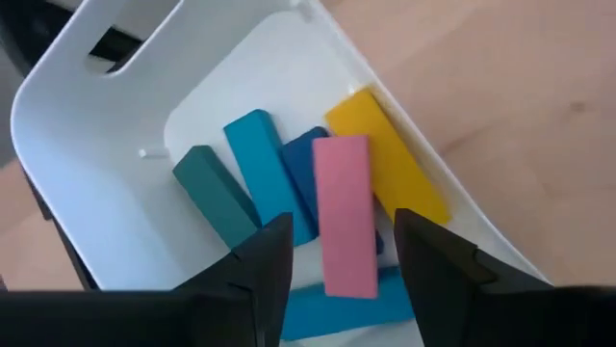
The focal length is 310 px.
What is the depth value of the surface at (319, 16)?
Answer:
6.7 inches.
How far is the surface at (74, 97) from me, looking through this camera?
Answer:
5.7 inches, roughly.
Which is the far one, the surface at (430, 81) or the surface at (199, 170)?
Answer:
The surface at (199, 170) is farther.
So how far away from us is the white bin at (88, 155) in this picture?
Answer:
It's roughly 6.2 inches from the lens.
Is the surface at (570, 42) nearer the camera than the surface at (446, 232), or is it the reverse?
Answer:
That would be the surface at (446, 232).
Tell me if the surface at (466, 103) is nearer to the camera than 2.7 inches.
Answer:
no
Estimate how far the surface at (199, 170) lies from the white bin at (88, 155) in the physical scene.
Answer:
My estimate is 2.2 inches.
